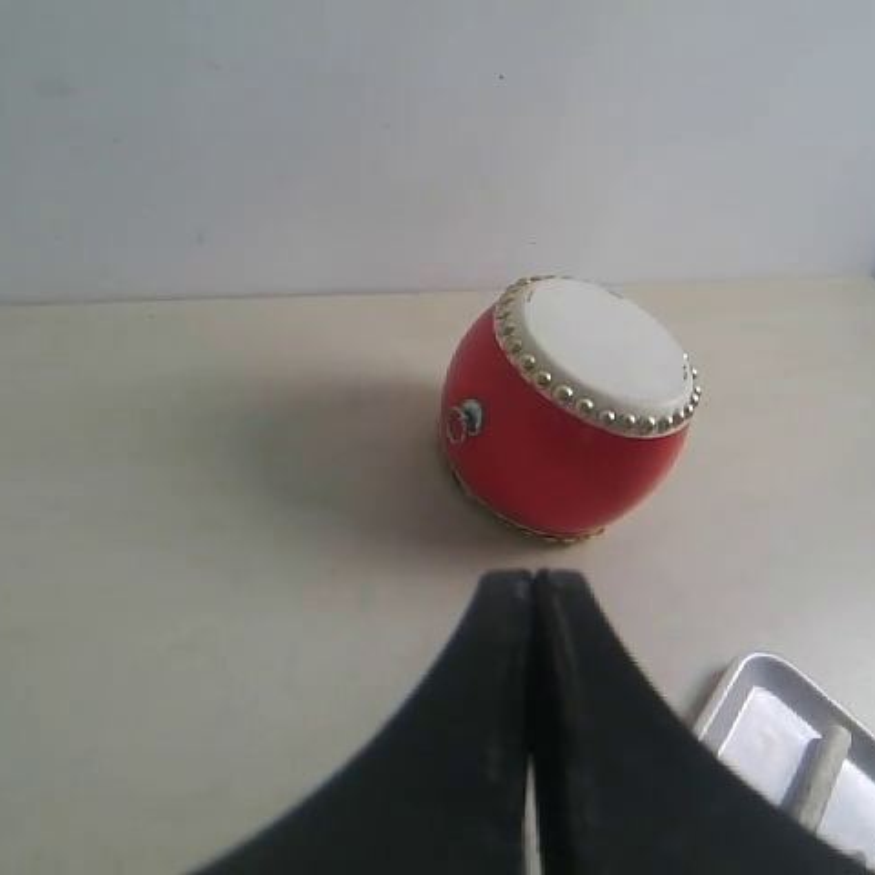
If air were blown at the red drum from the photo's middle outward, which way would the red drum be pushed, left or right?
Answer: right
To keep the part of the tray at [768, 710] in the shot while discarding one half, right or left, which half goes?
Answer: left
